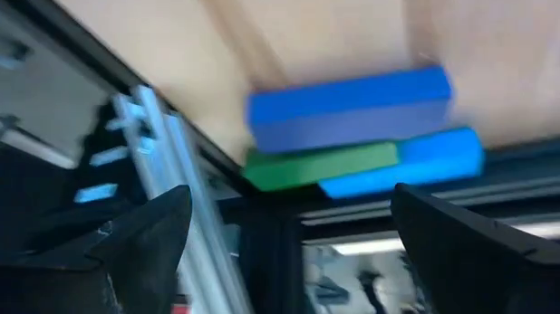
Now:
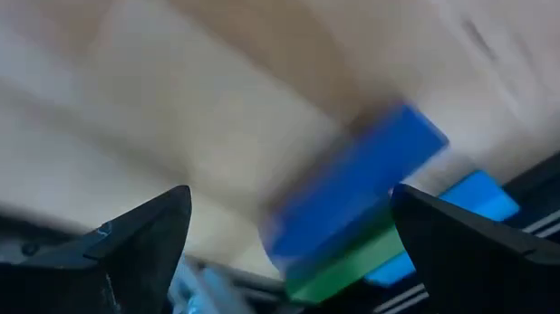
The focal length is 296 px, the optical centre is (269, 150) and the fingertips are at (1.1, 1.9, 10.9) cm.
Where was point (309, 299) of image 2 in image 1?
[255, 183]
